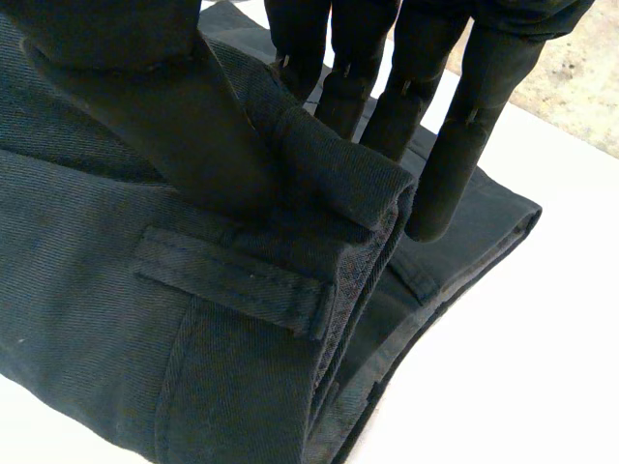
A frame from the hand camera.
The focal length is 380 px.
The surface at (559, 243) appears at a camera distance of sixteen inches.
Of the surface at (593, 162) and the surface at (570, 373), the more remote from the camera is the surface at (593, 162).
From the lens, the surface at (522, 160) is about nineteen inches away.
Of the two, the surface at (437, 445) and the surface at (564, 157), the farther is the surface at (564, 157).
